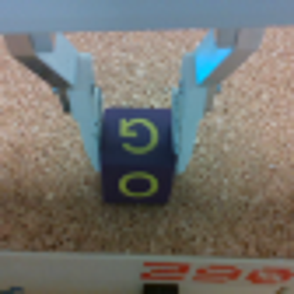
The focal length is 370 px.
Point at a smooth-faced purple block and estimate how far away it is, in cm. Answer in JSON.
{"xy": [138, 159], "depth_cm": 17.4}
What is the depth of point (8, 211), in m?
0.185
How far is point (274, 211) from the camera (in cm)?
19.6
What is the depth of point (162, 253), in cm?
17.8
